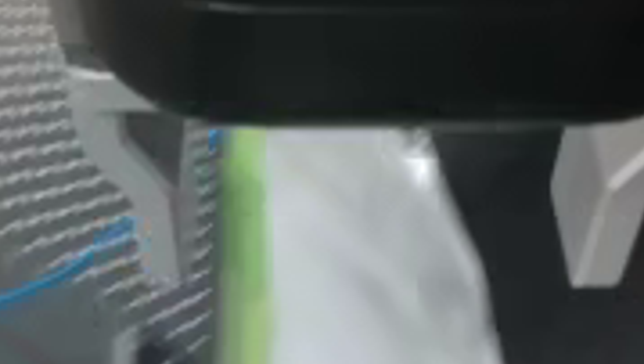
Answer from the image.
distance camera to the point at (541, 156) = 118.1 centimeters
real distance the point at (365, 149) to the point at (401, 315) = 19.3 centimeters
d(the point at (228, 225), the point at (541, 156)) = 47.5 centimeters
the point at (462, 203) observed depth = 122.0 centimeters
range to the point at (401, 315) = 98.6 centimeters
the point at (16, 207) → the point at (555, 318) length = 58.6 centimeters
